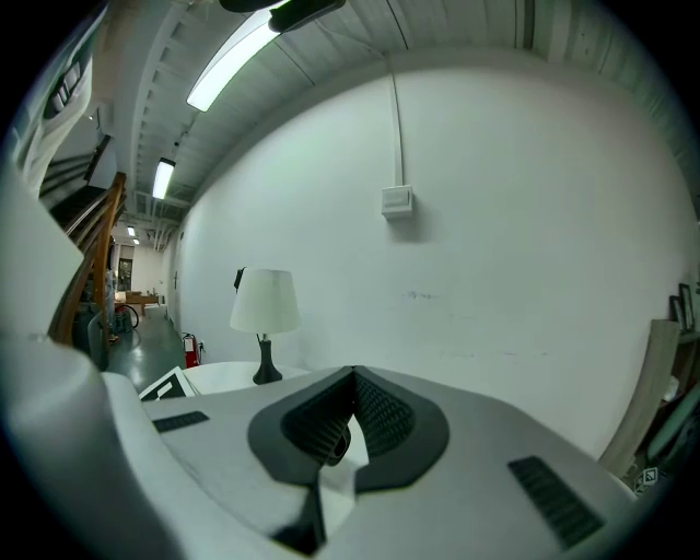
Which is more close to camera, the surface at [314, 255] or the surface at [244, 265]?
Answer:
The surface at [314, 255], it seems.
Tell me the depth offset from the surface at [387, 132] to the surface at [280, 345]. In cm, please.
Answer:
The surface at [280, 345] is 16.4 cm farther back.
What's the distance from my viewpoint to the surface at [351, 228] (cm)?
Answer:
Depth: 53.8 cm.
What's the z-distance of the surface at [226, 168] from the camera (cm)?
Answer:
Its depth is about 131.0 cm.
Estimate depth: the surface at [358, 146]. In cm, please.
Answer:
The surface at [358, 146] sits about 55.5 cm away.
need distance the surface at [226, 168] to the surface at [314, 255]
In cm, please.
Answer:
~176.8 cm
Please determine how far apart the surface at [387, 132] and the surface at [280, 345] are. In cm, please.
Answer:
About 97.2 cm, straight-line.
